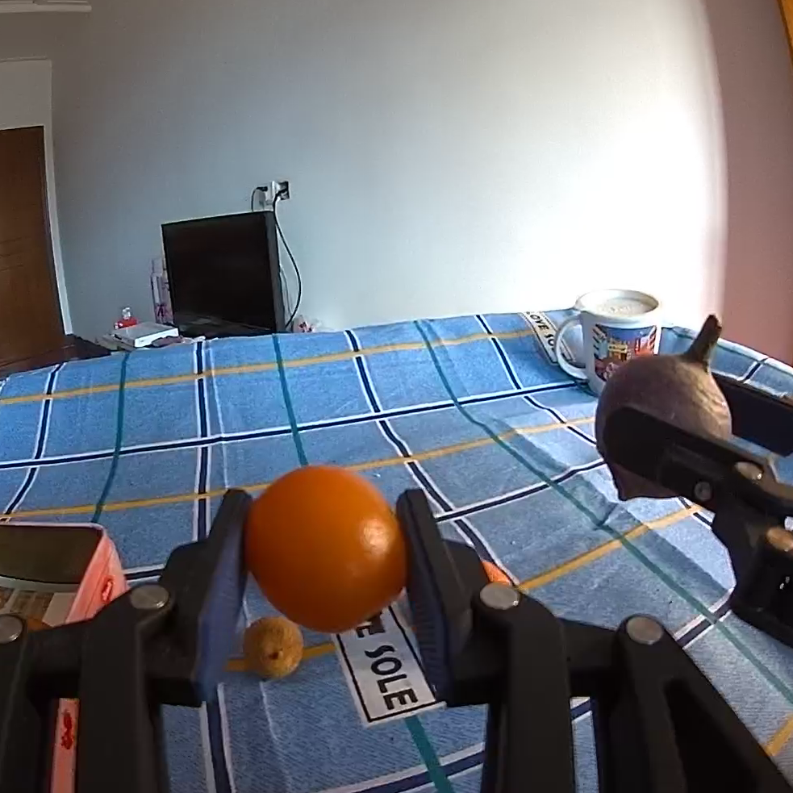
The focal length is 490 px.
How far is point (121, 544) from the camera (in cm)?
27.8
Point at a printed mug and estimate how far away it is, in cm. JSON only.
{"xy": [618, 323], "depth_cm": 40.6}
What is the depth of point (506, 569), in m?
0.238
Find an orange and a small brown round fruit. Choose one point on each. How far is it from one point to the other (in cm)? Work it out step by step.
Orange: pixel (322, 534), depth ≈ 9.7 cm
Small brown round fruit: pixel (273, 640), depth ≈ 18.5 cm
Difference in the image plane ≈ 8.0 cm
Depth difference = 18.5 − 9.7 = 8.8 cm
Distance = √(difference in the image plane² + depth difference²) = √(8.0² + 8.8²) = 11.9 cm
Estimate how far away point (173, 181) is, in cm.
226.6
